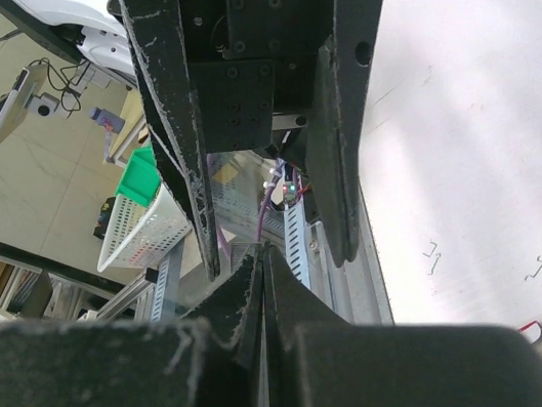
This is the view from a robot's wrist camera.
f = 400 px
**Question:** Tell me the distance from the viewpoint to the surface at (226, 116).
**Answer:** Roughly 17.6 cm.

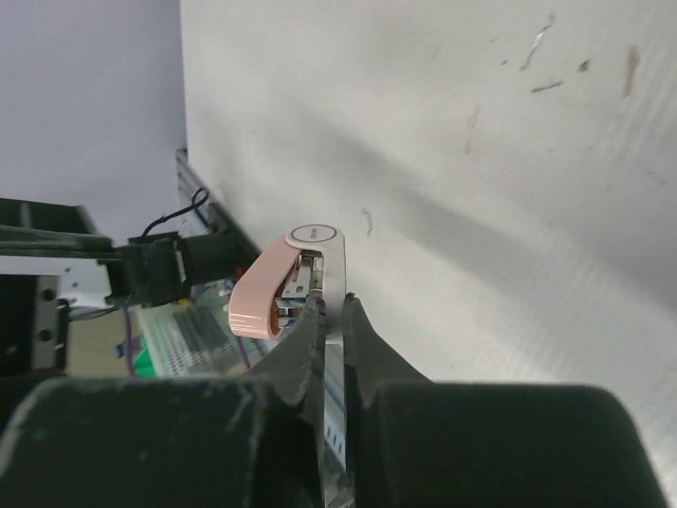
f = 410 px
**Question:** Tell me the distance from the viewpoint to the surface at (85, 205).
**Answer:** Roughly 70.9 cm.

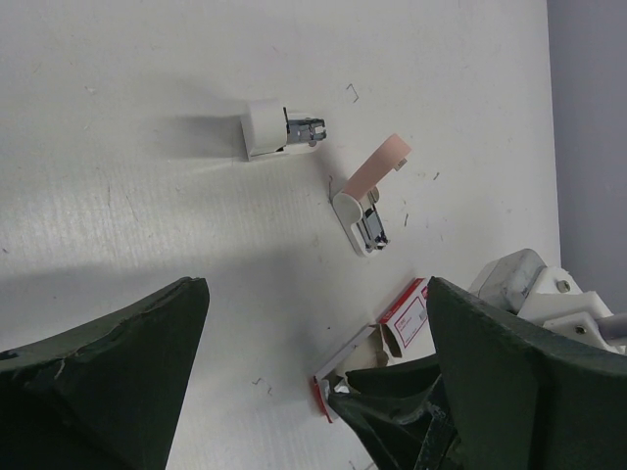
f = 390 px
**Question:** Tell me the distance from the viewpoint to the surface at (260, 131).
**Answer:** Roughly 18.7 cm.

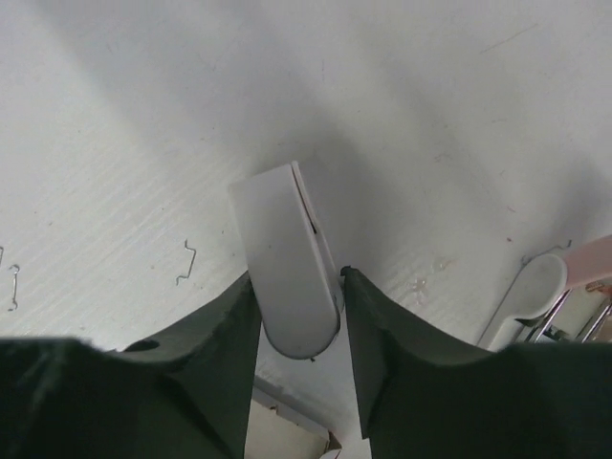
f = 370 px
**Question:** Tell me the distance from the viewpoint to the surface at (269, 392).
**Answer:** Roughly 15.8 cm.

